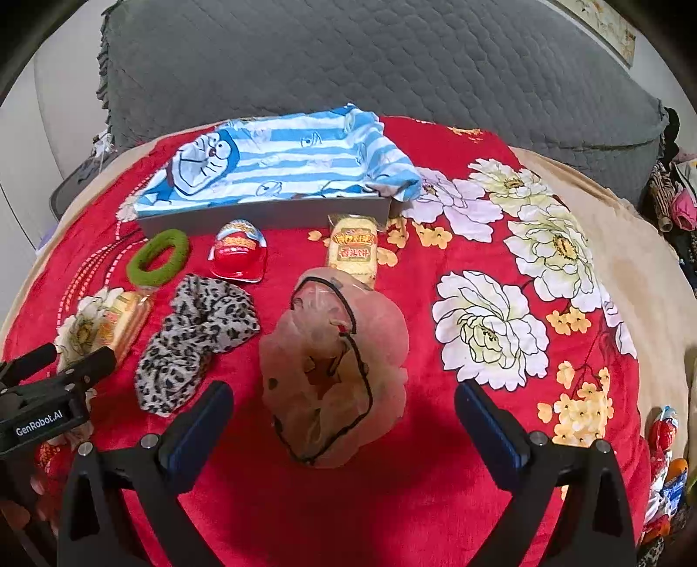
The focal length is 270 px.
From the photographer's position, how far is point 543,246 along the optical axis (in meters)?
0.236

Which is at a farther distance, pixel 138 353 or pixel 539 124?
pixel 539 124

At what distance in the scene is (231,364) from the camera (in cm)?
18.0

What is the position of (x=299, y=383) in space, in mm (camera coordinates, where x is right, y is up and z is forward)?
(-26, -44, 146)

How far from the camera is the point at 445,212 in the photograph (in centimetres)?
26.3

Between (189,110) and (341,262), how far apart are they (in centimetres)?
70.4

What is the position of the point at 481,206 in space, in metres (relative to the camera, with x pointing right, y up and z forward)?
(0.166, 0.121, 0.284)

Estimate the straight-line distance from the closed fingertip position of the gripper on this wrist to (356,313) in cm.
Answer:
3.5

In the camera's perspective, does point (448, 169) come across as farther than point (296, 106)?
No

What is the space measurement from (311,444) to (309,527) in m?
0.058

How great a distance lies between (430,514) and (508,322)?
15.7 cm

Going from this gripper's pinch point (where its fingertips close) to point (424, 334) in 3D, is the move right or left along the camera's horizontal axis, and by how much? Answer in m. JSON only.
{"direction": "right", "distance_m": 0.057}

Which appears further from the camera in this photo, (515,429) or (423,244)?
(423,244)

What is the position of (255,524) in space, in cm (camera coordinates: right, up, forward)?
(-5.6, -13.4, 11.5)

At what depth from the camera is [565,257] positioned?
0.221m

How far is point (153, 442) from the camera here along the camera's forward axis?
2.38 inches

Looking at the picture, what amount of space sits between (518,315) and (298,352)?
180 mm

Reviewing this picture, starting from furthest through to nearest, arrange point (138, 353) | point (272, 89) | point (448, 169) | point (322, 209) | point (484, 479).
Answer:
point (272, 89)
point (448, 169)
point (322, 209)
point (138, 353)
point (484, 479)

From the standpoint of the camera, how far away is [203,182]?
33.0 cm

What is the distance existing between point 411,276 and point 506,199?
209 mm

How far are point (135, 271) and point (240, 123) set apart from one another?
321mm

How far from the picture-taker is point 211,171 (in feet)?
1.140

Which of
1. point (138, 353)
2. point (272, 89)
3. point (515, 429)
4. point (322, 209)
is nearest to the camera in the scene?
point (515, 429)

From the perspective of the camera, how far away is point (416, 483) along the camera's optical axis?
0.433ft

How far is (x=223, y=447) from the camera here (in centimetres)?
14.4

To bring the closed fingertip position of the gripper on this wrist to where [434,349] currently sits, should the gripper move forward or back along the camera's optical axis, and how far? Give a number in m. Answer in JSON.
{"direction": "forward", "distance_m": 0.058}

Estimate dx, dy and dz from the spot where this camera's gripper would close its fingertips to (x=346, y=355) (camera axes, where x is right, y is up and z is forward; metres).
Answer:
(-0.001, 0.010, 0.011)
